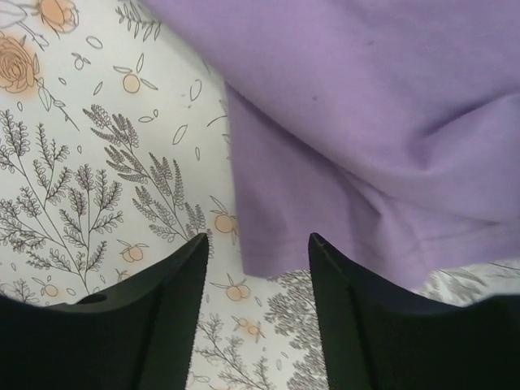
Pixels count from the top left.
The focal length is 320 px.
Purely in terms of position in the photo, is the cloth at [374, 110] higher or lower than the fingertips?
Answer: higher
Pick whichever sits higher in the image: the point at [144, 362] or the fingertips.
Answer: the fingertips
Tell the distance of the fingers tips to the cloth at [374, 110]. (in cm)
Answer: 8.6cm
